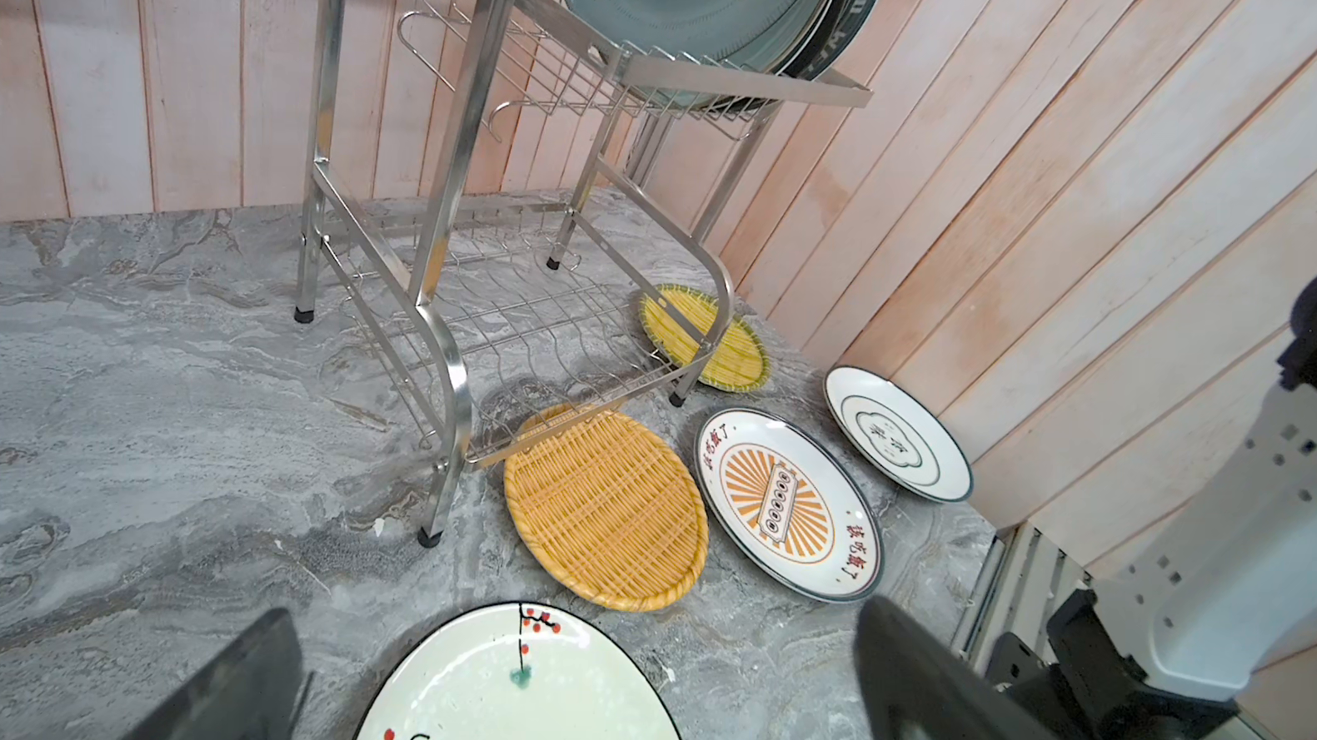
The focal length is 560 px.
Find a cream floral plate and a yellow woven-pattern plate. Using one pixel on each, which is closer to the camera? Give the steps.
Cream floral plate: pixel (517, 705), depth: about 34.1 cm
Yellow woven-pattern plate: pixel (606, 508), depth: about 46.0 cm
Compare the depths: 34.1 < 46.0
Closer: cream floral plate
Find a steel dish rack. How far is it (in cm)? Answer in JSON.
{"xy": [534, 300], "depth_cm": 65.1}
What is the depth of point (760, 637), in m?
0.441
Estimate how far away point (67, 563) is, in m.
0.313
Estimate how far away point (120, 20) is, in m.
0.458
